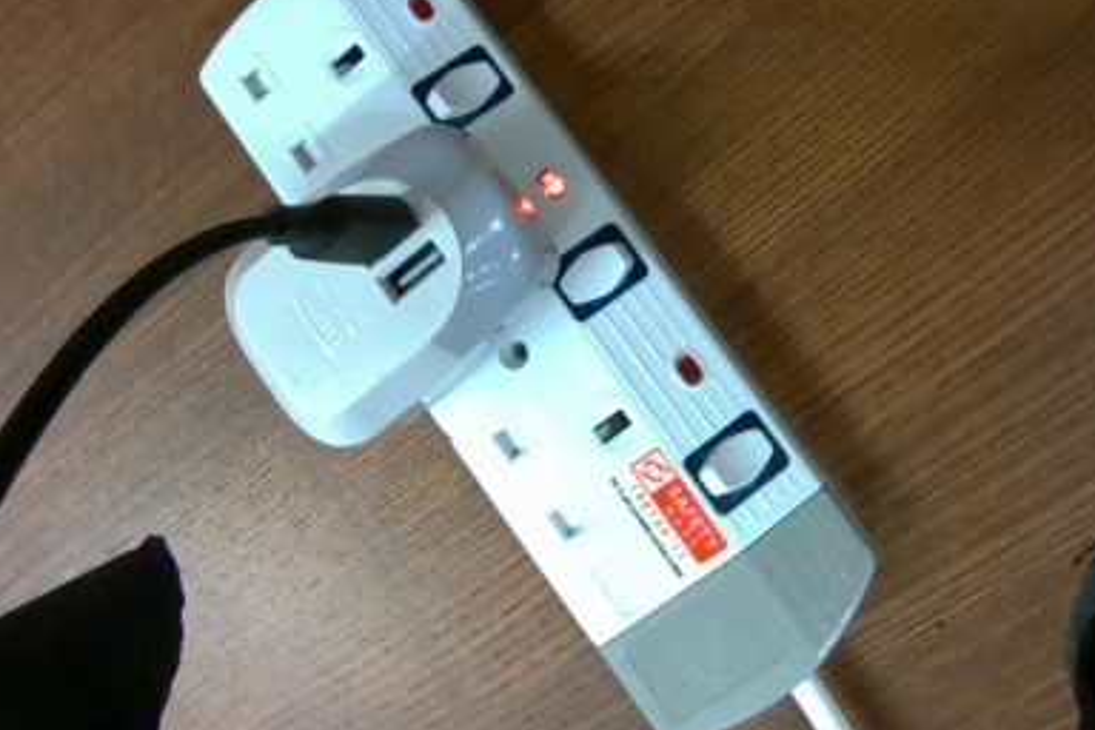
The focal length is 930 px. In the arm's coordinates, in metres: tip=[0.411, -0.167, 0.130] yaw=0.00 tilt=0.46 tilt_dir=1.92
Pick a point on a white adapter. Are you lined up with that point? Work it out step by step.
White adapter: at (526, 323)
Spot straight below the gripper: (715, 415)
Gap right in the picture ≈ -0.044 m
Gap up in the picture ≈ 0.021 m
Picture right, in the arm's axes = (cos(yaw), sin(yaw)) = (cos(0.00), sin(0.00)) = (1.000, 0.000)
Picture up, in the arm's axes = (-sin(yaw), cos(yaw)) = (0.000, 1.000)
Move = gap right · picture right + gap up · picture up = -0.044 · (1.000, 0.000) + 0.021 · (0.000, 1.000) = (-0.044, 0.021) m
Target = tip + move = (0.411, -0.167) + (-0.044, 0.021) = (0.367, -0.146) m
Length of the move = √((-0.044)² + 0.021²) = 0.049 m
Lined up (within 0.02 m)? 0.049 ≥ 0.02, so no
